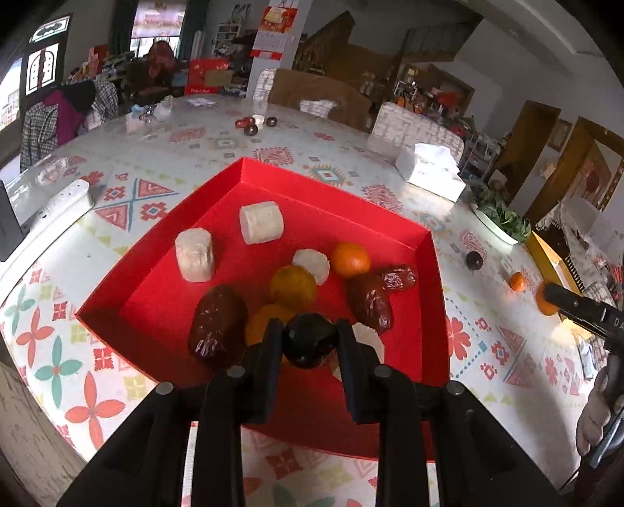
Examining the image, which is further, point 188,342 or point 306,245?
point 306,245

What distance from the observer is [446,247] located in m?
0.31

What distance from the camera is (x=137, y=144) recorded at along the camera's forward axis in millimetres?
299

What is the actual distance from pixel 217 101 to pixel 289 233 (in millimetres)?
649

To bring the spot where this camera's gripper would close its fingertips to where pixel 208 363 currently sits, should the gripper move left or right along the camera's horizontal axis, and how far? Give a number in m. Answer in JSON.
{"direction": "left", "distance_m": 0.060}

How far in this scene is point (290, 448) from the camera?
10.9 centimetres

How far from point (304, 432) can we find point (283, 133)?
499mm

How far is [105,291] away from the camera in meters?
0.11

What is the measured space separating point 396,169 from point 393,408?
510 millimetres

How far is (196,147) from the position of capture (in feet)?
1.06

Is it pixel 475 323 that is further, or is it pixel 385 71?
pixel 385 71

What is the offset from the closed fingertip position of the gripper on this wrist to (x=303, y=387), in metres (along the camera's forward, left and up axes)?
(0.005, 0.005, -0.043)

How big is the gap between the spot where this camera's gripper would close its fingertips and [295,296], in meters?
0.03

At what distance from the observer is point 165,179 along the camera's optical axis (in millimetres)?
246

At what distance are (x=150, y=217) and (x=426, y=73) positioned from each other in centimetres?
489.7

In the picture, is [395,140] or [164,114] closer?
[164,114]

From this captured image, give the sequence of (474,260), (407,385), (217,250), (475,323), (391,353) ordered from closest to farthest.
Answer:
(407,385) < (391,353) < (217,250) < (475,323) < (474,260)

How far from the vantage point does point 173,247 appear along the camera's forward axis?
179mm

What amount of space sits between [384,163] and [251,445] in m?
0.53

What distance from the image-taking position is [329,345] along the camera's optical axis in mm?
107

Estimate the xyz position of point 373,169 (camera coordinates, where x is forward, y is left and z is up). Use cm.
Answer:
(42.2, -11.8, 17.8)

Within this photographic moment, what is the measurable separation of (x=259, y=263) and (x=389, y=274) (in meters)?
0.11

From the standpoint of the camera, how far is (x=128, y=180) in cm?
22.9

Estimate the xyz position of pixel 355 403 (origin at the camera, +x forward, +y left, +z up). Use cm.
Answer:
(6.5, -1.4, -4.4)

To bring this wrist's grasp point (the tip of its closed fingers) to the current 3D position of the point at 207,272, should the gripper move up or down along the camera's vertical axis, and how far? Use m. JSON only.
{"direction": "up", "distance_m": 0.028}

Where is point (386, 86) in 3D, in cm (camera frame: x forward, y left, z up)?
(229.4, -94.7, 221.4)

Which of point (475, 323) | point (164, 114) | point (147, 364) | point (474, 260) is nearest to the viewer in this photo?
point (147, 364)
